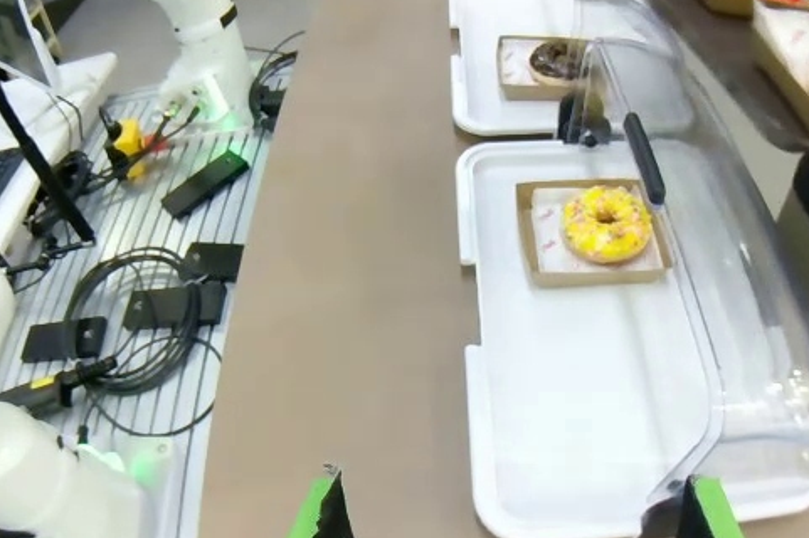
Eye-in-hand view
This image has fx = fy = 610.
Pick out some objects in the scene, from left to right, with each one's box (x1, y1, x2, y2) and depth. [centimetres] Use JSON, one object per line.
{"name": "brown cardboard box", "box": [496, 35, 585, 101], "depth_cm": 75.8}
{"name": "brown cardboard box", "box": [516, 178, 673, 287], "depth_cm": 64.7}
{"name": "chocolate donut", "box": [530, 40, 585, 82], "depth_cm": 79.6}
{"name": "yellow frosted donut", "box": [563, 187, 653, 264], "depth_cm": 60.8}

